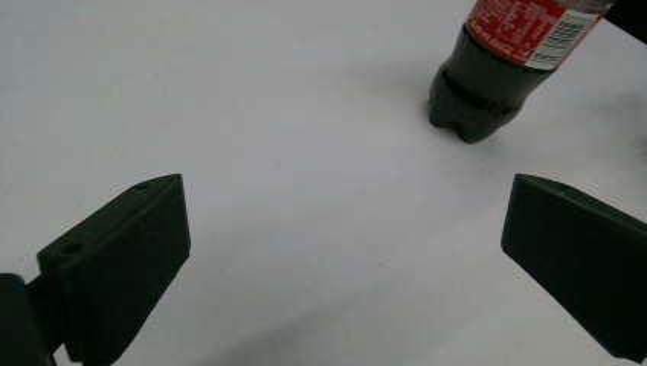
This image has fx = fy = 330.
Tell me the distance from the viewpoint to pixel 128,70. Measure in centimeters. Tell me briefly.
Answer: Looks like 21.1 centimeters.
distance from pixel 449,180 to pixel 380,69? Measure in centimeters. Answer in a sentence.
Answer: I'd say 11.6 centimeters.
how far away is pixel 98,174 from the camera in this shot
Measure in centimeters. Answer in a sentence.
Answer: Pixel 98,174 sits about 16.2 centimeters away.
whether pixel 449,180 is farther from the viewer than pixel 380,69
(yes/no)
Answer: no
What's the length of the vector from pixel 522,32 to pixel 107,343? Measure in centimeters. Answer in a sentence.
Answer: That's roughly 21.4 centimeters.
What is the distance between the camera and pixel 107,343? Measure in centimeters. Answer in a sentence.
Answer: The camera is 6.1 centimeters from pixel 107,343.
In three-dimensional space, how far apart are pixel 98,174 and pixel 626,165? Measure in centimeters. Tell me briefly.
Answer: approx 36.6 centimeters
